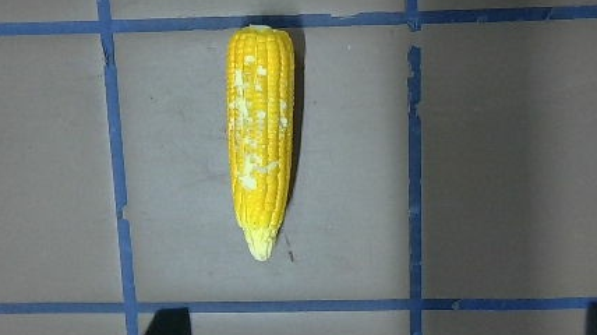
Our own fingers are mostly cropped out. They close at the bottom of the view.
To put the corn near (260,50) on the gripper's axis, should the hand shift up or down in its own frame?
up

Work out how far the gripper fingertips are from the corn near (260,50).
12.4 inches

